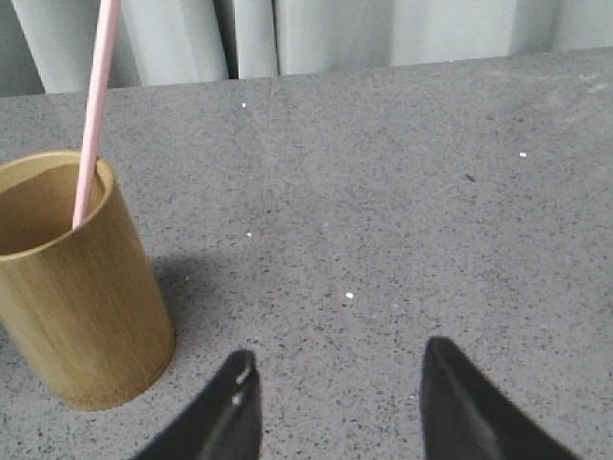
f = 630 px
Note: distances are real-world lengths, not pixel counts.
From the spot at <60, 146> to the spot at <101, 22> it is 11.6 inches.
In camera coordinates, the spot at <211, 86> has a depth of 25.1 inches.
Between the spot at <599, 206> and the spot at <580, 353>, the one lying at greater depth is the spot at <599, 206>.
